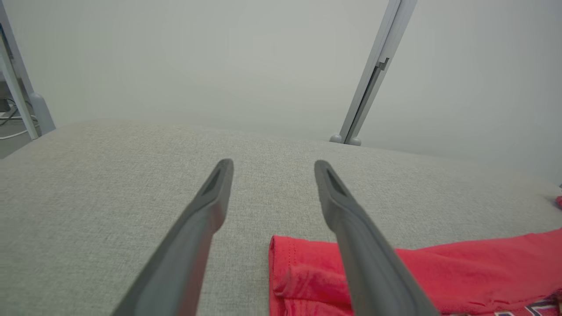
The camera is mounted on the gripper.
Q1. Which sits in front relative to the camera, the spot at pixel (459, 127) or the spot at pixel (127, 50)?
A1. spot at pixel (127, 50)

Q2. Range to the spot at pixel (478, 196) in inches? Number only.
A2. 13.2

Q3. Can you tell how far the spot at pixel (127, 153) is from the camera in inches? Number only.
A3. 11.6

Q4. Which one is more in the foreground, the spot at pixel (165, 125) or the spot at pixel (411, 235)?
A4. spot at pixel (411, 235)

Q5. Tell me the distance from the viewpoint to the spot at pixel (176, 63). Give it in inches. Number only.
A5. 24.1

